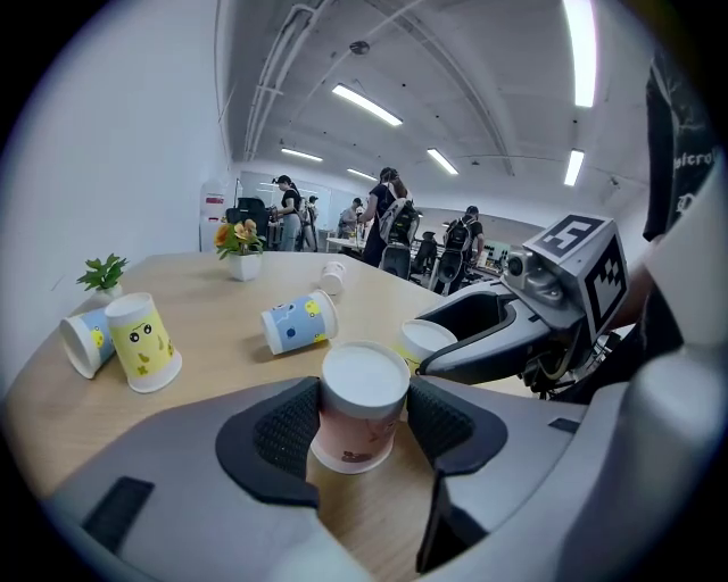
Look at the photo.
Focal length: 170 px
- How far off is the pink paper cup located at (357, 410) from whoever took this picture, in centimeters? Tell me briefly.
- It's about 8.7 centimetres away.
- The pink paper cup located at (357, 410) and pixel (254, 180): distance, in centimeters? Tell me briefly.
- Looks like 583.1 centimetres.
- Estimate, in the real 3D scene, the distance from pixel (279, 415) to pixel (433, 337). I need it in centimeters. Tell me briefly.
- About 13.0 centimetres apart.
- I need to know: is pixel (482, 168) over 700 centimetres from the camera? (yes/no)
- no
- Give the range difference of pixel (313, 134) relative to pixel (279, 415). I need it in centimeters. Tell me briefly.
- My estimate is 357.0 centimetres.
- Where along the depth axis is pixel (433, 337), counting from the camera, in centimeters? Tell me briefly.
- Its depth is about 14.4 centimetres.
